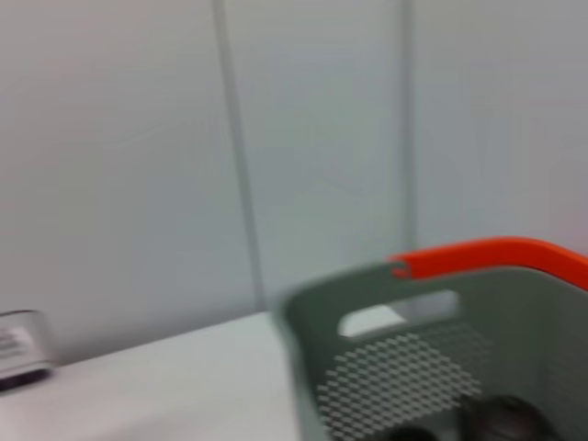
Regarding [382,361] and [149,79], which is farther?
[149,79]

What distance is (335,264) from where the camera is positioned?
0.778m

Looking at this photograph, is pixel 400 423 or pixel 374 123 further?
pixel 374 123

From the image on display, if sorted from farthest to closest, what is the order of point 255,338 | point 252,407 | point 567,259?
point 255,338 → point 252,407 → point 567,259

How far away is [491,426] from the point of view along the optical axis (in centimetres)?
47.7

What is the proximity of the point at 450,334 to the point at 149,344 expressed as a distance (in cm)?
39.5

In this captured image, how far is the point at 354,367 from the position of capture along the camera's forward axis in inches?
18.35

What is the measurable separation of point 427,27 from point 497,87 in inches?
5.31

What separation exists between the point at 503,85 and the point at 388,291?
28.2 centimetres

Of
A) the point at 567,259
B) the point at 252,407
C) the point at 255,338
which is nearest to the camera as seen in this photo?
the point at 567,259

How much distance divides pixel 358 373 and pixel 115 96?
39.3cm

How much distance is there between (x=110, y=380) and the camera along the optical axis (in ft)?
2.133

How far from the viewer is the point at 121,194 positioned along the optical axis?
65.8 centimetres

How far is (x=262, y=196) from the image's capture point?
70.8cm

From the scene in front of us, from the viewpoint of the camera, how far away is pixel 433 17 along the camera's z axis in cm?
66.7

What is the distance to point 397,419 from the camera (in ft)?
1.655

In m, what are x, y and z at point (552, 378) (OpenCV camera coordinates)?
(0.222, 0.136, 0.494)

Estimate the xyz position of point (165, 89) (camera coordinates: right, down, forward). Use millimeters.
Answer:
(-149, -150, 625)

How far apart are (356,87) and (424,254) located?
0.993 feet

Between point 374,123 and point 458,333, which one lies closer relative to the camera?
point 458,333

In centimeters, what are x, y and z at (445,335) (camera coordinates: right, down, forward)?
(12.8, 9.8, 49.1)

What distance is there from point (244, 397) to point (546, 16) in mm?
484

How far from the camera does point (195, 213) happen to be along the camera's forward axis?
2.270 ft
